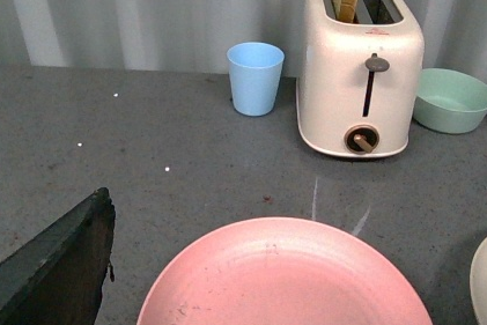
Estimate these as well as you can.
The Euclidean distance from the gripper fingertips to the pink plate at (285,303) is 33 centimeters.
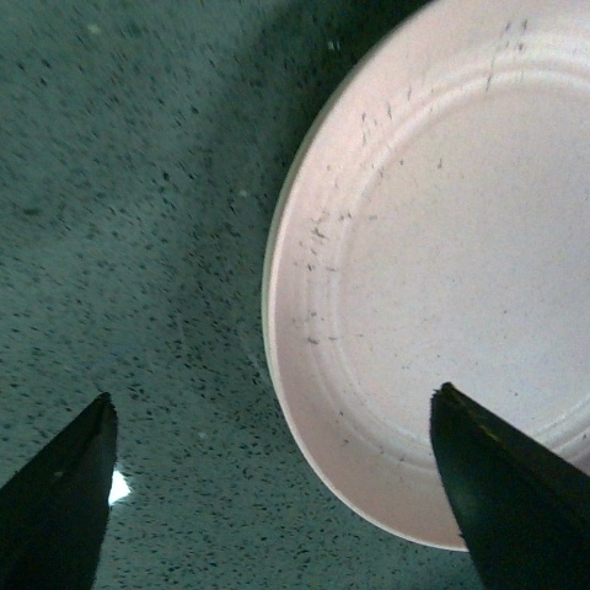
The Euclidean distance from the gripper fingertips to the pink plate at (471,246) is 15 centimeters.
